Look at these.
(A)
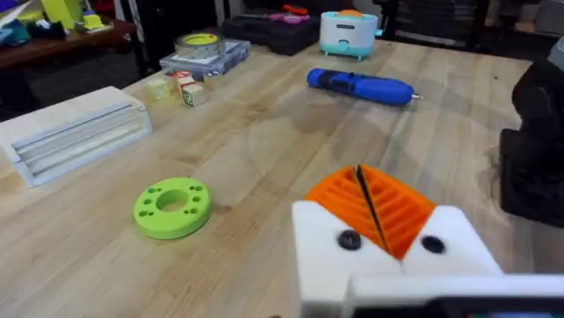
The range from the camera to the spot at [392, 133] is 52.6 cm.
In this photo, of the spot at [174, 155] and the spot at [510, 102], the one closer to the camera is the spot at [174, 155].
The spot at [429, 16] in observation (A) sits 158.4 cm from the camera.
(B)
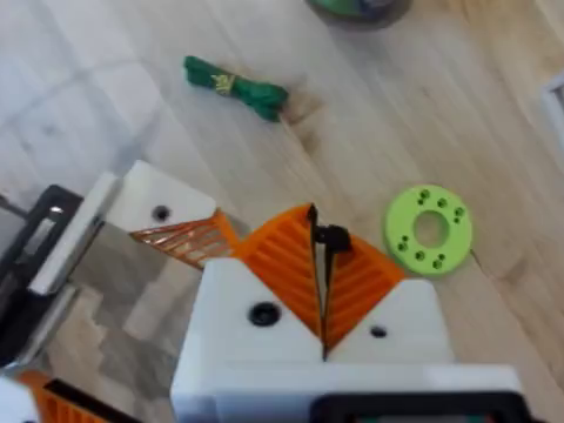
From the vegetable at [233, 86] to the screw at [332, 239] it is 27.9 cm.
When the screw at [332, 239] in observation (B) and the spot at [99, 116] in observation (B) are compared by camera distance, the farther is the spot at [99, 116] in observation (B).
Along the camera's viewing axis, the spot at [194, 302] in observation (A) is 30.0 cm out.
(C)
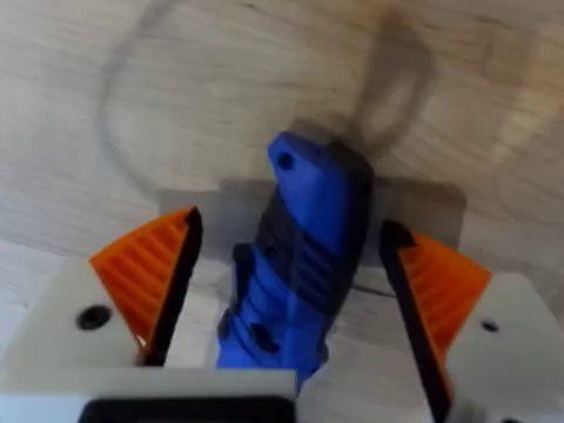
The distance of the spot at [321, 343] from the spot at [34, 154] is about 16.6 cm.
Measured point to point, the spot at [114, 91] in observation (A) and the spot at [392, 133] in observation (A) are 46.7 cm apart.
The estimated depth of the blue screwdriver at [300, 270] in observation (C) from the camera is 17.6 cm.
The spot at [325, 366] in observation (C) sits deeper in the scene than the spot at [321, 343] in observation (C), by 4.1 cm.
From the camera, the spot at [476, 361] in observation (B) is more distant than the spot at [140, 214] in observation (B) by 17.1 cm.
